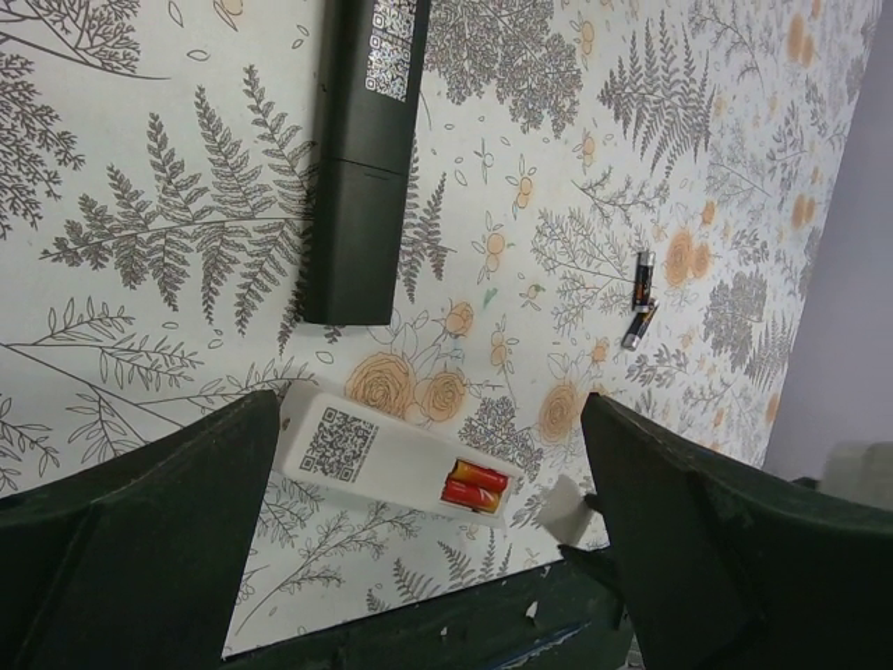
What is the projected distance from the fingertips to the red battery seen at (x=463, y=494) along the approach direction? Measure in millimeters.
Roughly 33 mm.
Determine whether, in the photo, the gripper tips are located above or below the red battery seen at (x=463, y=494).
In the photo, the gripper tips are above the red battery seen at (x=463, y=494).
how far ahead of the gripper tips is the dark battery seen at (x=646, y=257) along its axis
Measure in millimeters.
206 mm along the approach axis.
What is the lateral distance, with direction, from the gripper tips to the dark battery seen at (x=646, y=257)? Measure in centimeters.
Close to 14.7 cm to the right.
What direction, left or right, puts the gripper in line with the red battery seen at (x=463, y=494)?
Hmm, right.
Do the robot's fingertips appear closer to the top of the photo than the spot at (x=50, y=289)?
No.
